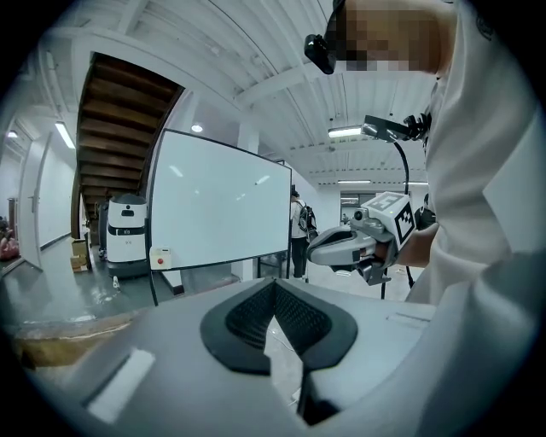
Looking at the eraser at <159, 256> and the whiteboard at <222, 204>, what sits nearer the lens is the eraser.
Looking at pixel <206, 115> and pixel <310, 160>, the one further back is pixel <310, 160>.
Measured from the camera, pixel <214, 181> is eighty-four centimetres away.
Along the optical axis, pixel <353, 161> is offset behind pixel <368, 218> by three hundred fourteen centimetres.
